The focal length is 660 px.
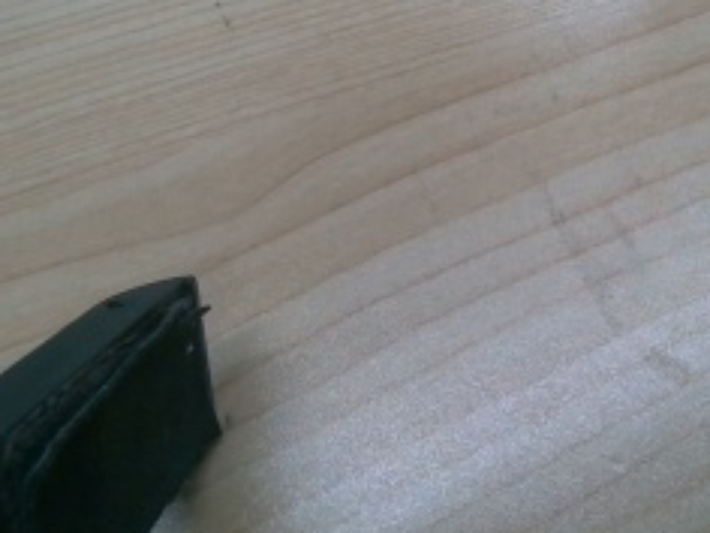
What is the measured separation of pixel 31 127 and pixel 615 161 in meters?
0.109

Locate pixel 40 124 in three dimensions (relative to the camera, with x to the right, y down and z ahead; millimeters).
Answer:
(-58, -27, 133)

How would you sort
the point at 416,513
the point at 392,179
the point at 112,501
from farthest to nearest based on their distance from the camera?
the point at 392,179, the point at 416,513, the point at 112,501

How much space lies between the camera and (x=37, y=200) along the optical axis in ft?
0.412

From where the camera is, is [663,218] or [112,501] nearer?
[112,501]

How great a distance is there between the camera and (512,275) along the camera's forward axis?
0.344 ft

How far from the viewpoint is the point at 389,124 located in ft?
0.400

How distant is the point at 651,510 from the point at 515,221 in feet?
0.163

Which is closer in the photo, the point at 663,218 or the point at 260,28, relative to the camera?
the point at 663,218

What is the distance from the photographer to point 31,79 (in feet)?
0.456

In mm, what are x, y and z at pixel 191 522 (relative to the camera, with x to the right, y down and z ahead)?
(-23, 36, 96)

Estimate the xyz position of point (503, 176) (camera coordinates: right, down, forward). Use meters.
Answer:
(0.026, -0.016, 0.113)

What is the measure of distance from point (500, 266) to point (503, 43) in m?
0.049

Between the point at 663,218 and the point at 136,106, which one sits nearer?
the point at 663,218

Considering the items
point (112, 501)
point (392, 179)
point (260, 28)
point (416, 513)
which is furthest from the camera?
point (260, 28)

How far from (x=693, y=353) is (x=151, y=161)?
99 millimetres

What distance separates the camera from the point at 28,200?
12.6cm

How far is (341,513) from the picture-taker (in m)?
0.093

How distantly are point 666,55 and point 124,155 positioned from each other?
10.4 cm

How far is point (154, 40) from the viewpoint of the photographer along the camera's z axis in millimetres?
139

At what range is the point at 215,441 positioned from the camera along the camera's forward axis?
101 millimetres

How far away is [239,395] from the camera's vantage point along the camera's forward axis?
0.103 metres

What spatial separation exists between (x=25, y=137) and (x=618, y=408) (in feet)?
0.383
